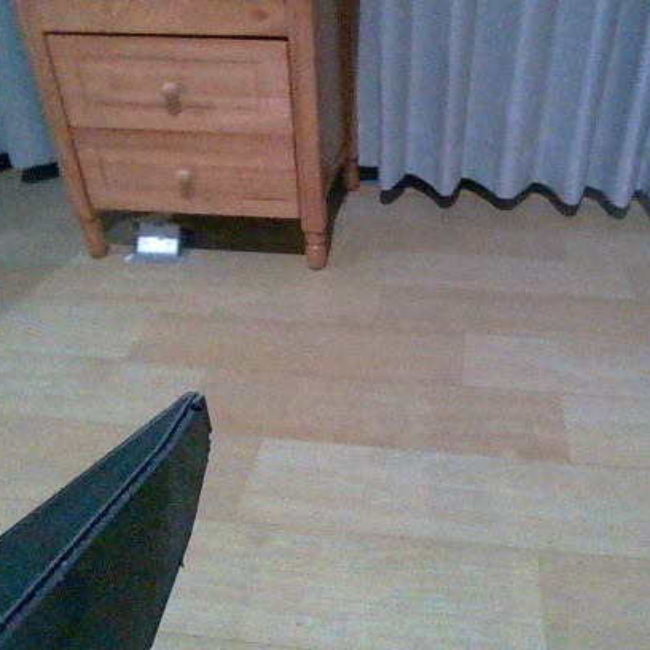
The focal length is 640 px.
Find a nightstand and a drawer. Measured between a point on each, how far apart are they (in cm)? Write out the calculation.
Nightstand: at (196, 72), depth ≈ 95.5 cm
Drawer: at (121, 83), depth ≈ 97.2 cm
Difference across the image ≈ 12.3 cm
Depth difference = 97.2 − 95.5 = 1.7 cm
Total distance = √(difference across the image² + depth difference²) = √(12.3² + 1.7²) = 12.4 cm
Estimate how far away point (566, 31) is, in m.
1.18
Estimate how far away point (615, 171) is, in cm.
132.6
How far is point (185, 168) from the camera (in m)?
1.04
